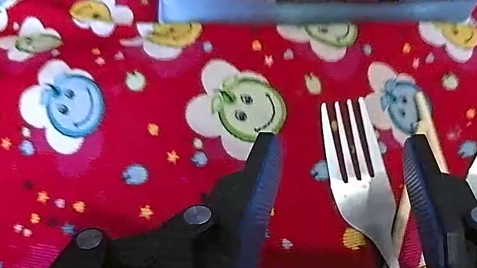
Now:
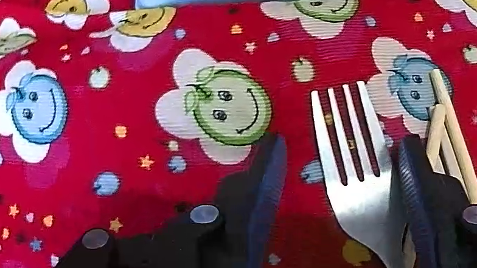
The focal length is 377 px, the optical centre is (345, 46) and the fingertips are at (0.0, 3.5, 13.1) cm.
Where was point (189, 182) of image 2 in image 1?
[210, 175]
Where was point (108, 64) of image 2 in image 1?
[143, 69]
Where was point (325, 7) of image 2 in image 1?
[331, 34]
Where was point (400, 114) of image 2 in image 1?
[389, 127]
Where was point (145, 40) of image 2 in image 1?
[175, 50]
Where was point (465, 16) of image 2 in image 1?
[445, 49]
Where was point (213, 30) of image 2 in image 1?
[236, 46]
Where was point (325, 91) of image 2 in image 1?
[331, 103]
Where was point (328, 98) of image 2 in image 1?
[334, 109]
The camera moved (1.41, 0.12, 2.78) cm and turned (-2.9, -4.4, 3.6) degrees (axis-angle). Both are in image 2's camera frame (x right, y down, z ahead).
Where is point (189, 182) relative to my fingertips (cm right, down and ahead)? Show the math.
Same point in image 1: (210, 175)
Lens distortion: too large to triangulate
Depth by eye: about 10.6 cm
Right of the camera: about -4.9 cm
Down from the camera: about 4.3 cm
From the fingertips = (right, down, depth) - fingertips = (-4.9, 4.3, 10.6) - (0.0, 3.5, 13.1) = (-4.9, 0.8, -2.5) cm
Between the fingers? maybe
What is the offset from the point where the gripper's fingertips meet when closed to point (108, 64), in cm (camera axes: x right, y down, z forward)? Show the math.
Same point in image 1: (143, 69)
Lens distortion: too large to triangulate
Depth by eye: about 11.4 cm
Right of the camera: about -8.4 cm
Down from the camera: about 0.6 cm
From the fingertips = (right, down, depth) - fingertips = (-8.4, 0.6, 11.4) - (0.0, 3.5, 13.1) = (-8.4, -2.9, -1.7) cm
Between the fingers? no
